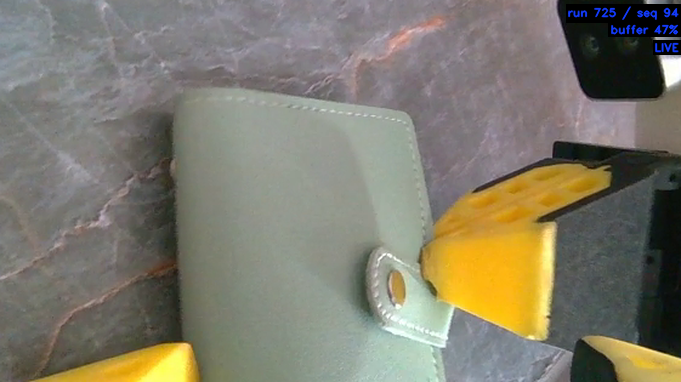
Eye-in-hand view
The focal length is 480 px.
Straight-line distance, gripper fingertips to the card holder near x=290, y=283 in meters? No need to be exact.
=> 0.03 metres.
